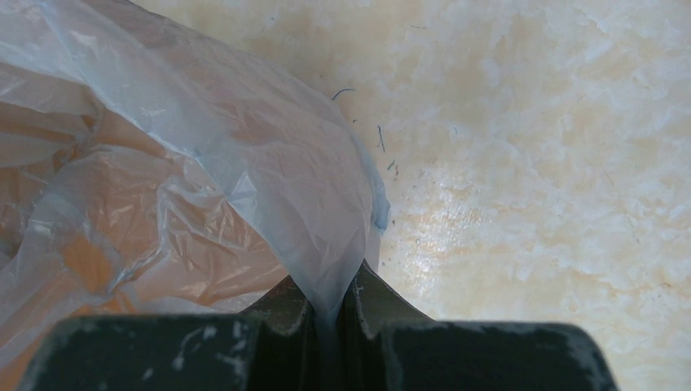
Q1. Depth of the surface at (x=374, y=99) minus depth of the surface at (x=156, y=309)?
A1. It's 6.0cm farther away.

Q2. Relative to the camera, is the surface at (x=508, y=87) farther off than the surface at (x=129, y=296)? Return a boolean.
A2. True

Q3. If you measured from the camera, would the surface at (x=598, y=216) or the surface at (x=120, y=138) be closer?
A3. The surface at (x=120, y=138), it seems.

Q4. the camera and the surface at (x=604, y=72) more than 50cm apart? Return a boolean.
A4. False

